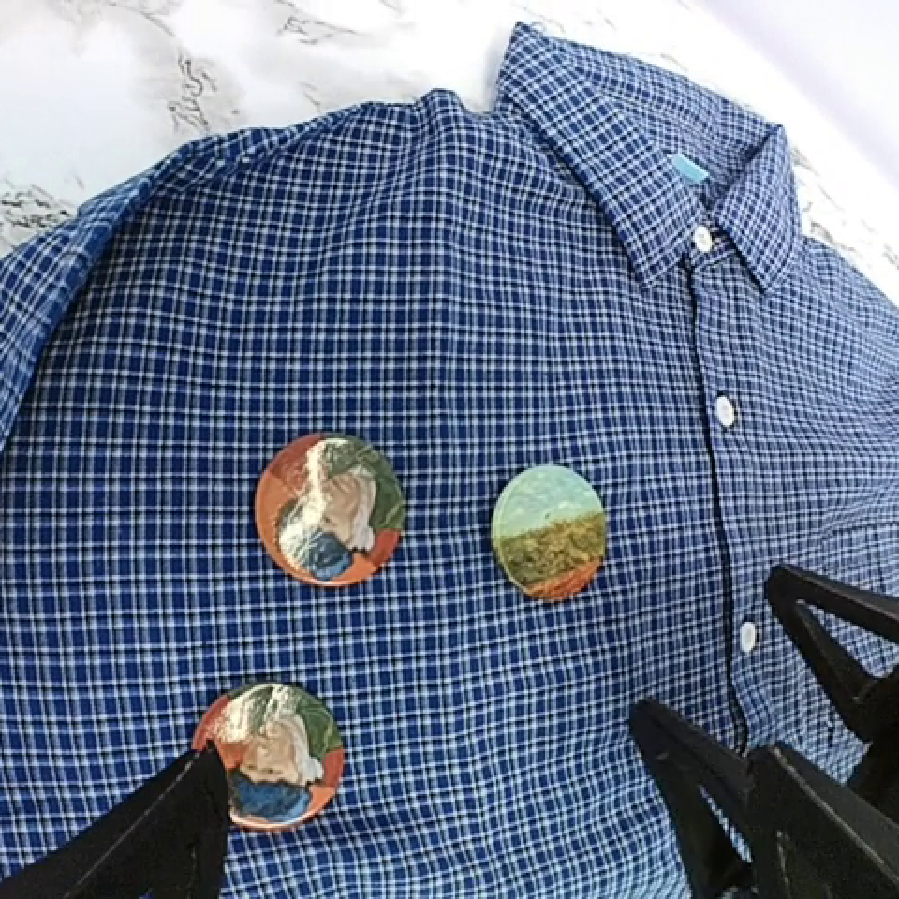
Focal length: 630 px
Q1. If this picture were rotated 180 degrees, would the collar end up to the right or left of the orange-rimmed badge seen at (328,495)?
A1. Left.

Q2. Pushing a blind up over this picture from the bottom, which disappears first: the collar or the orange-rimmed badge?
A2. The orange-rimmed badge.

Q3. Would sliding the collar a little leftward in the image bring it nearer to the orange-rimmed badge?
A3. Yes.

